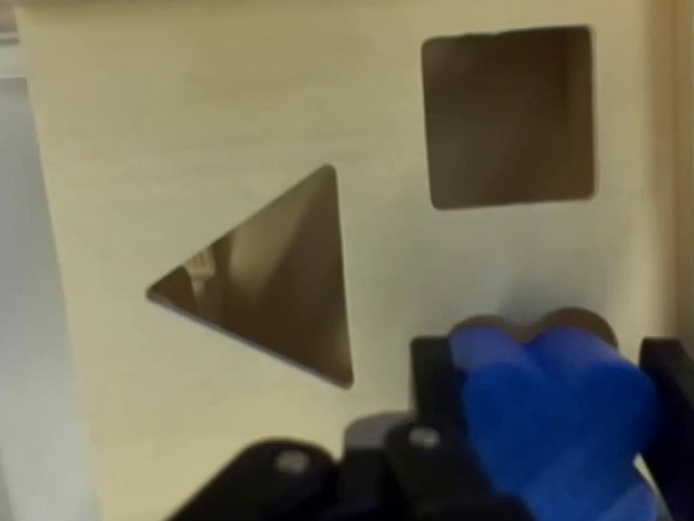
Find the depth of the point at x=304, y=279. Report lengths in mm. Answer: 185 millimeters.
Determine whether the point at x=334, y=474 or the point at x=141, y=44 is closer to the camera. Answer: The point at x=334, y=474.
Can you estimate how far the point at x=253, y=222 is from the point at x=304, y=279? Report lengths in mm. Answer: 16 millimeters.
Does the gap between the lens and the point at x=240, y=275 exceed 110 millimeters? (yes/no) Answer: Yes.
Compute the depth of the point at x=465, y=407 in camera coordinates. Report lengths in mm. Answer: 156 millimeters.
Would the point at x=253, y=222 be more than 250 millimeters from the camera in this shot? (yes/no) Answer: No.
what is distance between the point at x=334, y=474 and the point at x=141, y=44
Report lengths in mm. Answer: 96 millimeters.
